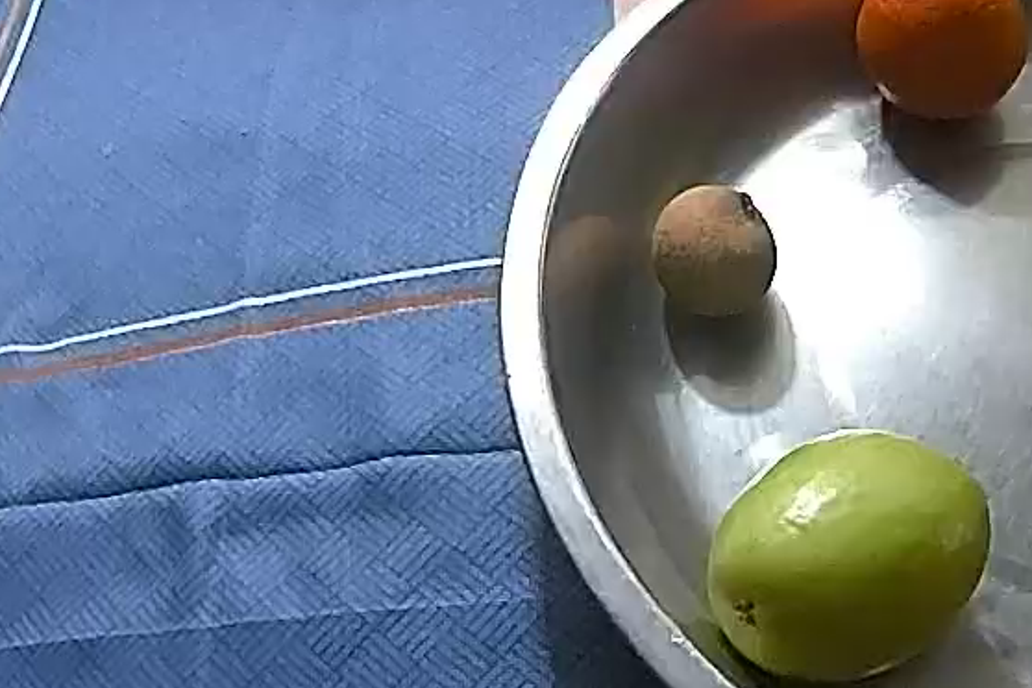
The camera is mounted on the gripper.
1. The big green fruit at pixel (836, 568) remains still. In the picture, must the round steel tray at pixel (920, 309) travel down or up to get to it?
Down
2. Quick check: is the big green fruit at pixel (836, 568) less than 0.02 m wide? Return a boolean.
False
